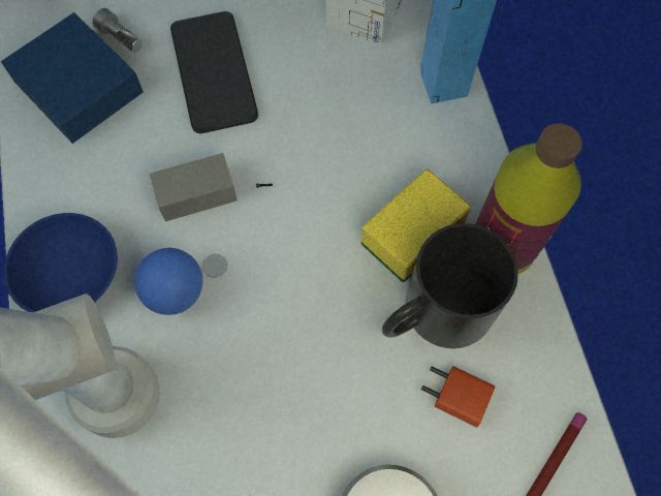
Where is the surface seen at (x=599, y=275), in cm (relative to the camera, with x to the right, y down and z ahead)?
(54.0, 5.5, 147.8)

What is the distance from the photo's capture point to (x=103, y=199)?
723 mm

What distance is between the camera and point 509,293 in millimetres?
591

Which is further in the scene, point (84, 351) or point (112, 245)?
point (112, 245)

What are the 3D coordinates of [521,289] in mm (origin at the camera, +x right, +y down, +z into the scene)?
(178, 39, 688)

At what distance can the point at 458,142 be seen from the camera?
75.0cm

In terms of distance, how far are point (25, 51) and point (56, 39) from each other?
3.3cm

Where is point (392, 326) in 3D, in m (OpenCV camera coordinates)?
(0.051, 0.064, 0.605)

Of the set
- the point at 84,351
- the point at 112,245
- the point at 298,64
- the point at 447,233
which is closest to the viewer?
the point at 84,351

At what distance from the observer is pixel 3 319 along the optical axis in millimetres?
340

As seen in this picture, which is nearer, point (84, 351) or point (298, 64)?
point (84, 351)

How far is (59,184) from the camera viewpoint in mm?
729

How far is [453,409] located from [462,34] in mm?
335

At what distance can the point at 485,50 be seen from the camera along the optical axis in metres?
1.693

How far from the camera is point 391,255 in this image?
0.661 meters

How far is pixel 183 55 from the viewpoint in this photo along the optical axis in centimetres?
78.1

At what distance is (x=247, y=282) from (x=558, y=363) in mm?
292

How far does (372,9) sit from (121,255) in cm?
35.2

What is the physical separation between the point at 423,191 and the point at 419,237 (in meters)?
0.046

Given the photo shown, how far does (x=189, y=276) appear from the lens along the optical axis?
638 mm

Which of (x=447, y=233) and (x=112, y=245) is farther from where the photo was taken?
(x=112, y=245)

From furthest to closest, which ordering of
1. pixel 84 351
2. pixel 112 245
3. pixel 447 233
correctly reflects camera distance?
pixel 112 245
pixel 447 233
pixel 84 351

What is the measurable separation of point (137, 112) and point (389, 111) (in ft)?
0.856
